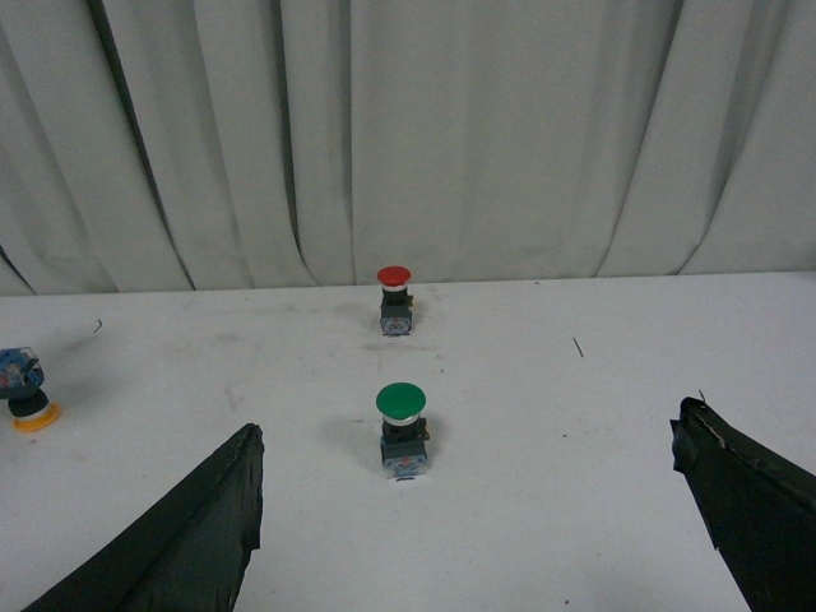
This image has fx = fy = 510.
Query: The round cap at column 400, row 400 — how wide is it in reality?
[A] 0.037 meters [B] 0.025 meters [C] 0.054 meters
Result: [A]
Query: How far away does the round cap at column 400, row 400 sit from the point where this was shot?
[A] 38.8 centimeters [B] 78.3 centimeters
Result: [A]
